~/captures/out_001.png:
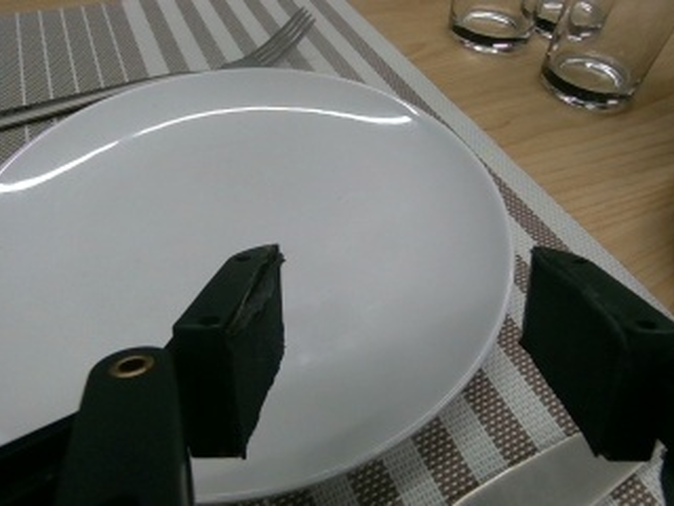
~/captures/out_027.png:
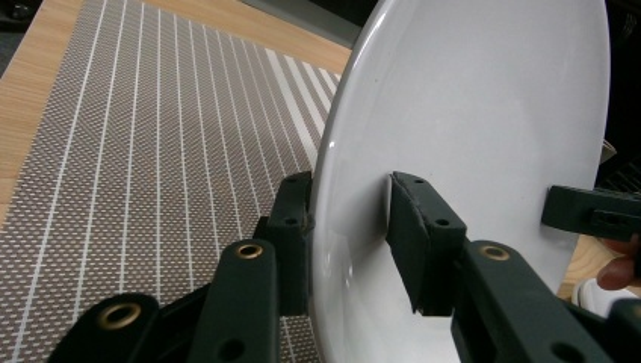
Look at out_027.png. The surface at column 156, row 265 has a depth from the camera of 0.14 m.
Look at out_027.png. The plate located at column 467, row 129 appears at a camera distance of 0.13 m.
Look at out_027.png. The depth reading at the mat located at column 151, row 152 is 0.18 m.
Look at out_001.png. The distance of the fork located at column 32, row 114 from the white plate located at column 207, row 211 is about 0.12 m.
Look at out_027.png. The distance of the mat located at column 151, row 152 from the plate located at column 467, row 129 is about 0.16 m.
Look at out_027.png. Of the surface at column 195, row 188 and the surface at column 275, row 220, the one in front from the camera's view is the surface at column 275, row 220.
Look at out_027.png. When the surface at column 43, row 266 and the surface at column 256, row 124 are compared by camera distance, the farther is the surface at column 256, row 124.
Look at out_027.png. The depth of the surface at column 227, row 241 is 0.16 m.
